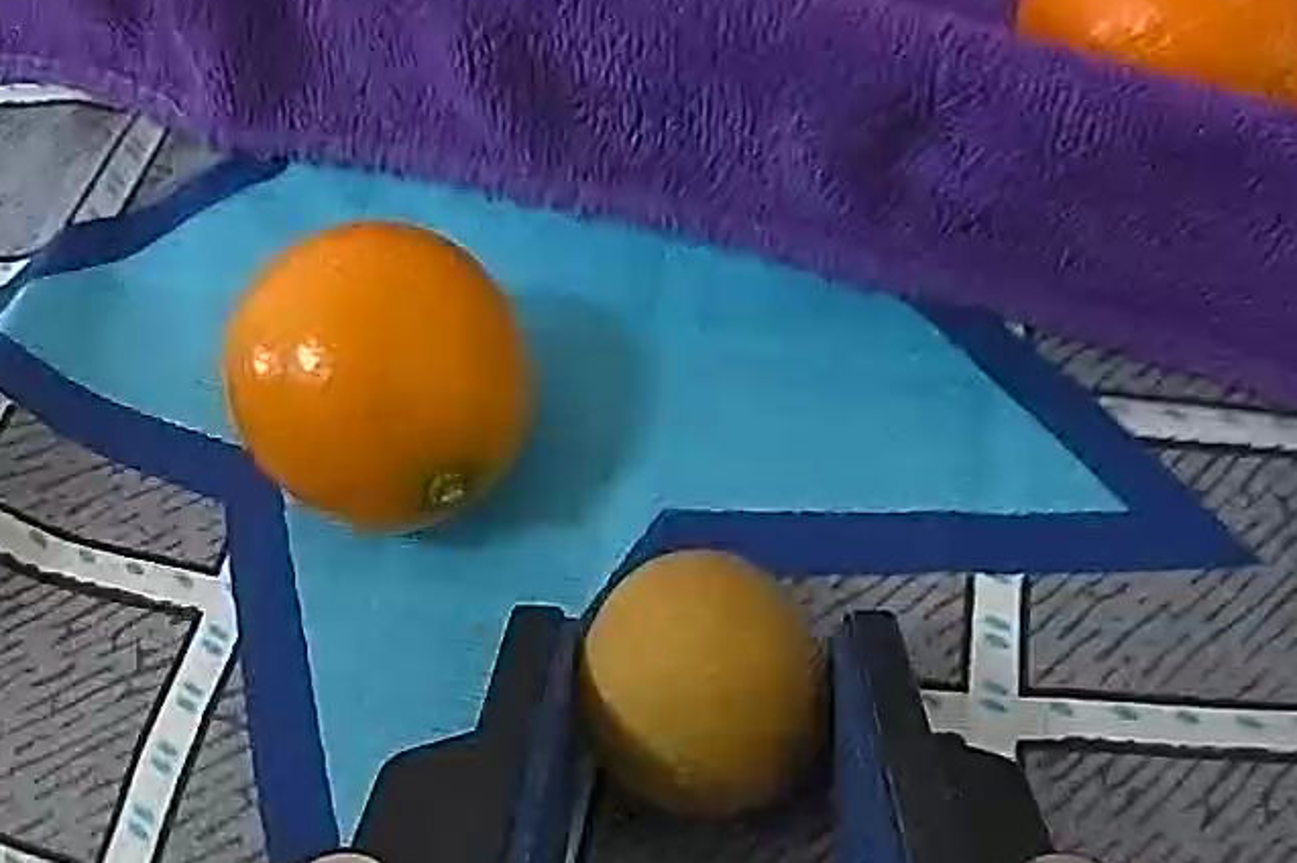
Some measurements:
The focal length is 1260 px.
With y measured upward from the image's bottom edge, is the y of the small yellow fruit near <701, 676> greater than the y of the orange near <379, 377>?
No
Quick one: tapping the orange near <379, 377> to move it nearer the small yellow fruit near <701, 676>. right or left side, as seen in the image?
Left
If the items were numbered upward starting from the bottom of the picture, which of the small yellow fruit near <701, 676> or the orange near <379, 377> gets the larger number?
The orange
